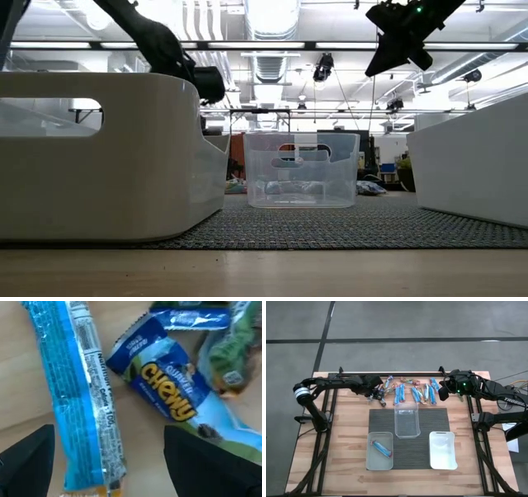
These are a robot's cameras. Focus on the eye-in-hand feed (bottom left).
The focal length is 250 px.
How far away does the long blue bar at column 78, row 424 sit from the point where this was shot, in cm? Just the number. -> 12.4
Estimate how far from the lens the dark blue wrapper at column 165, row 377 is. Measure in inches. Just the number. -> 5.0
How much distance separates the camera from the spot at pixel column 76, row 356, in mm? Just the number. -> 126
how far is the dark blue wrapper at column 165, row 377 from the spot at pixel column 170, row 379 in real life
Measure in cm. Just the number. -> 0.2
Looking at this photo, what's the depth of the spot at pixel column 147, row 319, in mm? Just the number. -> 119
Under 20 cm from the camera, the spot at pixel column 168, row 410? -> yes
